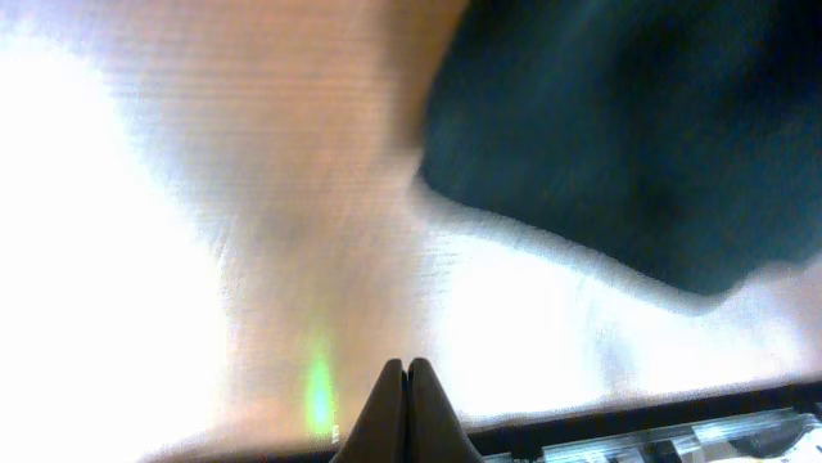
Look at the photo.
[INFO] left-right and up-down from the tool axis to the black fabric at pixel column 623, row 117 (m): right 0.044, up 0.056
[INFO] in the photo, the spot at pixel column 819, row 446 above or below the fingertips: below
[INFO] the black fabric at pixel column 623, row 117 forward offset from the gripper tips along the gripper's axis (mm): 15
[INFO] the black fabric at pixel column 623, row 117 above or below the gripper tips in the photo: above
